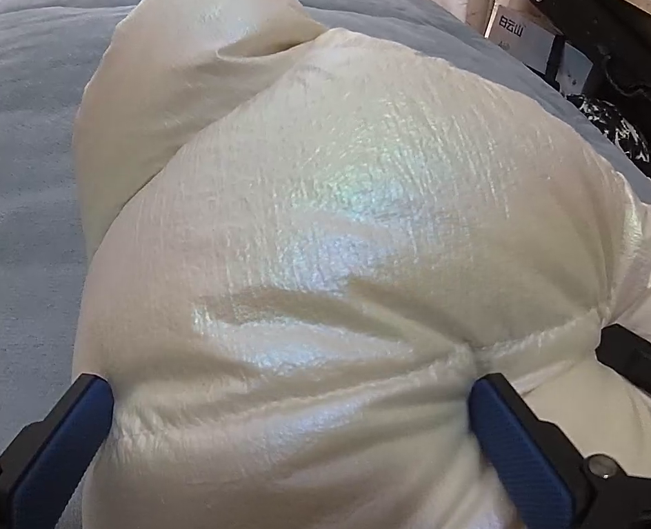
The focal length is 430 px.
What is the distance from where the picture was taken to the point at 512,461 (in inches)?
3.51

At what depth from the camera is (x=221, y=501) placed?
0.09 meters

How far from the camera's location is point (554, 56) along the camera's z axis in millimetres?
1205

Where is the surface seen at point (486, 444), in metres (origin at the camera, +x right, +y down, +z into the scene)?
(0.043, 0.048, 0.102)

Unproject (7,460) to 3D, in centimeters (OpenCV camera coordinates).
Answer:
(-6.7, 4.3, 6.6)

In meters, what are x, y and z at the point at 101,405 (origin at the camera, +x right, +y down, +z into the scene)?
(-0.058, 0.037, 0.097)

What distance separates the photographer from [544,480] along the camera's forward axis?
7.5 cm

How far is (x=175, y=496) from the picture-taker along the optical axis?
0.09 meters

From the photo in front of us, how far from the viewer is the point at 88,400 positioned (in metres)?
0.09

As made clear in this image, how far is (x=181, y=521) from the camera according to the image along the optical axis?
0.296 ft

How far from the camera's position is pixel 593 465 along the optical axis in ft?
0.24

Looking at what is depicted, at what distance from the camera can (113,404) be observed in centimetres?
10.2
